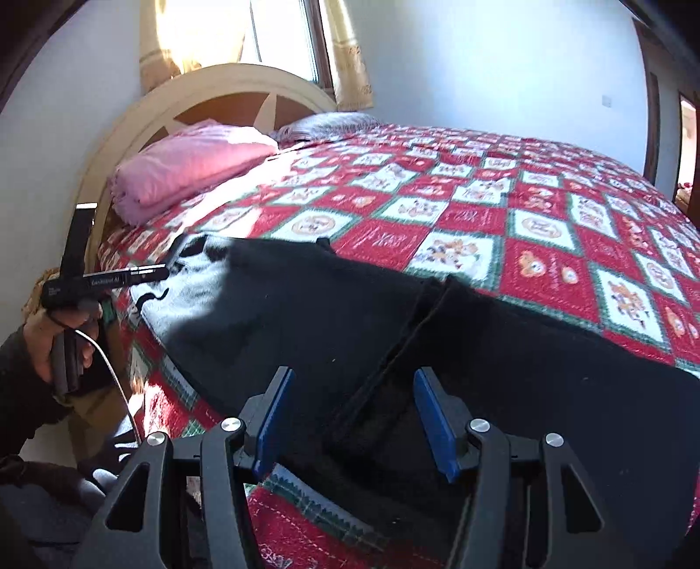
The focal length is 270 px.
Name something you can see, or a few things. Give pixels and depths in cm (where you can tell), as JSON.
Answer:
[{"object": "pants", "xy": [502, 350], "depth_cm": 13.6}, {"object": "cream headboard", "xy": [210, 88]}]

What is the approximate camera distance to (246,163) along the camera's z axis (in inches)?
30.34

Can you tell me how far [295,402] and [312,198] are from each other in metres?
0.327

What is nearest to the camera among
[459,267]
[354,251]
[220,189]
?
[459,267]

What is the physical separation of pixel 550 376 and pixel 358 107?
79.39 inches

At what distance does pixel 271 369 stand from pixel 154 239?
49.7 centimetres

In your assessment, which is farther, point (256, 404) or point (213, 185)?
point (213, 185)

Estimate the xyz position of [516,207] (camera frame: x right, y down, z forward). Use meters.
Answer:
(0.227, -0.130, 0.307)

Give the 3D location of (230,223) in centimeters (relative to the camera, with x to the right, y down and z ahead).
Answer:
(-19.1, -12.1, 37.7)

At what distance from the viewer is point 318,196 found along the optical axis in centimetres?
39.5

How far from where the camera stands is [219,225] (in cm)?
38.2

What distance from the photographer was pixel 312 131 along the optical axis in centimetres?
107.9

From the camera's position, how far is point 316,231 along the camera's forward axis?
0.303 metres

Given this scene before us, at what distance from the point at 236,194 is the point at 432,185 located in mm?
400

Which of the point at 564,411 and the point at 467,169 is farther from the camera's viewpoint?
the point at 467,169

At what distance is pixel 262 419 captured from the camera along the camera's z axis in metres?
0.077

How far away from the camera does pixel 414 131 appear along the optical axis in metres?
1.023

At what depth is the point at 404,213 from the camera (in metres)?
0.325
